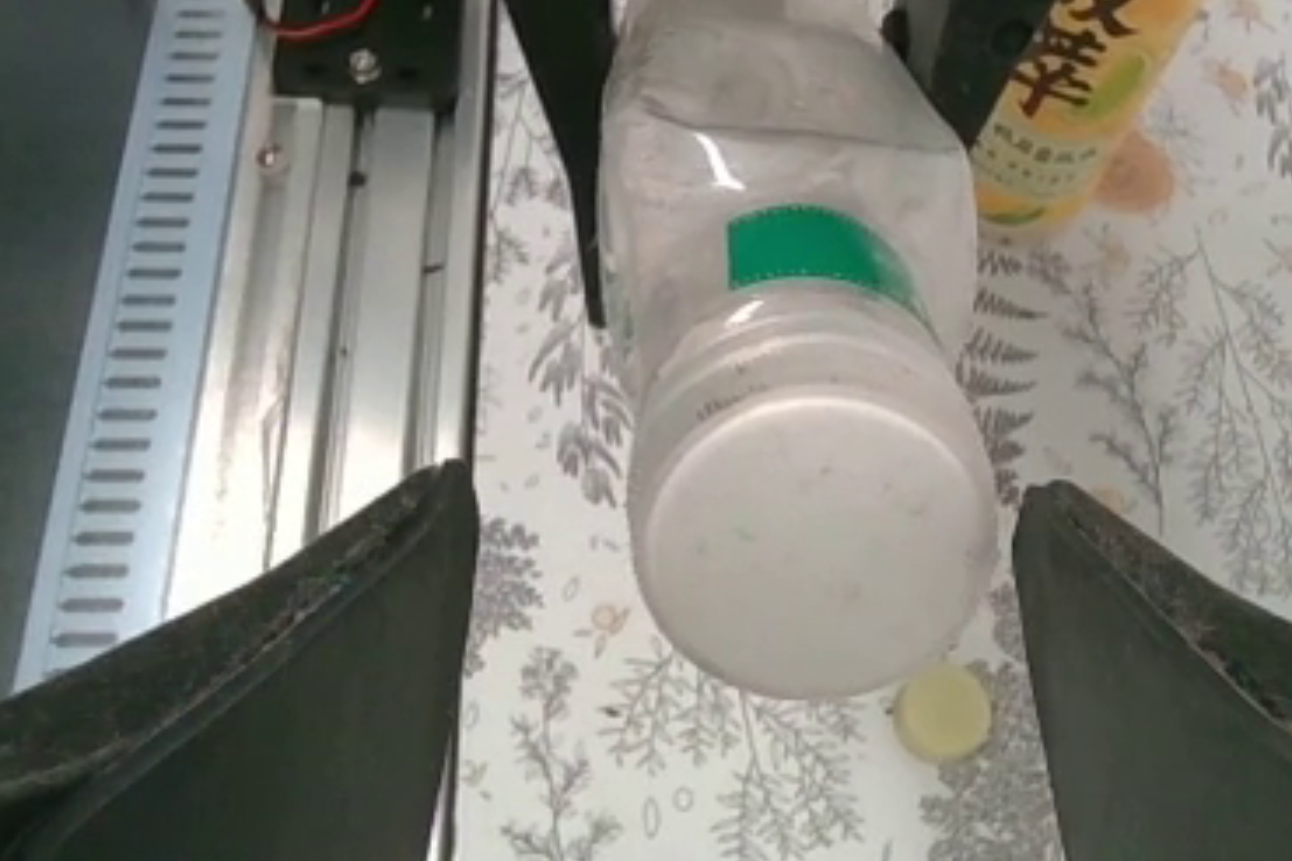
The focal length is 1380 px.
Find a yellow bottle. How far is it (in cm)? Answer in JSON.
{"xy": [1122, 19], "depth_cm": 42.4}
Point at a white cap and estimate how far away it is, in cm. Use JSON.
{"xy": [810, 477], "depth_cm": 14.1}
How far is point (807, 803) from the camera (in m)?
0.425
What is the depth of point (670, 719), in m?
0.433
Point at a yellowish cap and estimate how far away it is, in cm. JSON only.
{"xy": [943, 712], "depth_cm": 43.8}
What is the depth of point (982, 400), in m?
0.504
